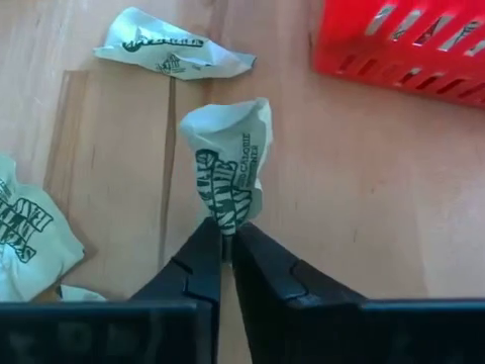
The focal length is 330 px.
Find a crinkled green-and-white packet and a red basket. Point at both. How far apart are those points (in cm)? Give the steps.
Crinkled green-and-white packet: pixel (225, 130), depth ≈ 9.0 cm
Red basket: pixel (441, 49), depth ≈ 9.3 cm
Offset in the image plane ≈ 6.6 cm
Depth offset = 9.3 − 9.0 = 0.3 cm
Total distance = √(offset in the image plane² + depth offset²) = √(6.6² + 0.3²) = 6.6 cm
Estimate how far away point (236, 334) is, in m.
0.103
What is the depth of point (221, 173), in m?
0.093
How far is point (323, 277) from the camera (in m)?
0.067
